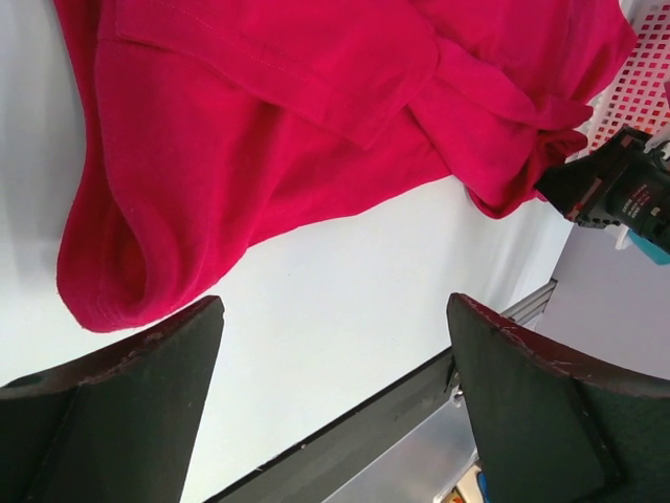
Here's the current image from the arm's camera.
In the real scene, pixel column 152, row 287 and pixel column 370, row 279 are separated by 21.3 centimetres, point to point.
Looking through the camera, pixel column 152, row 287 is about 15.5 centimetres away.
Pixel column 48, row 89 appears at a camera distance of 14.4 centimetres.
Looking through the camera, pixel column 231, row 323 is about 25.4 centimetres away.
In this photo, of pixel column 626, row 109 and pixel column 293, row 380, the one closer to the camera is pixel column 293, row 380.
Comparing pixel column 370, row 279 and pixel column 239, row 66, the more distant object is pixel column 370, row 279.
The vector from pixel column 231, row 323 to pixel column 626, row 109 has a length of 57.0 centimetres.
